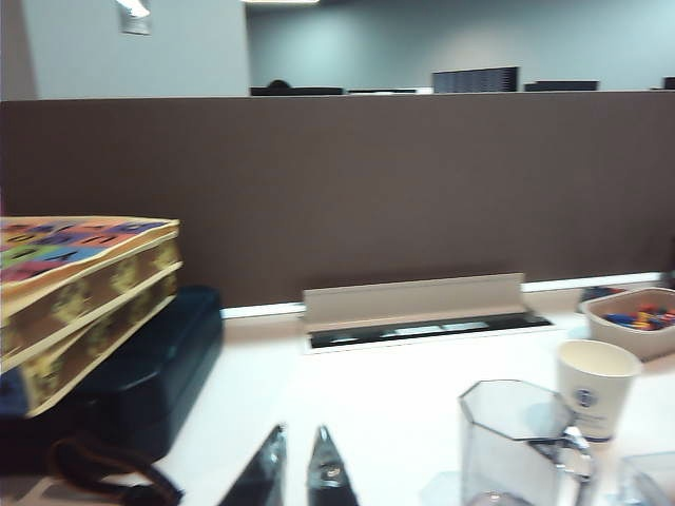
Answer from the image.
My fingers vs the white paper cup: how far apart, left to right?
Right by 8.6 inches.
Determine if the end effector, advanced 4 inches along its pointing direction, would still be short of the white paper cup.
Yes.
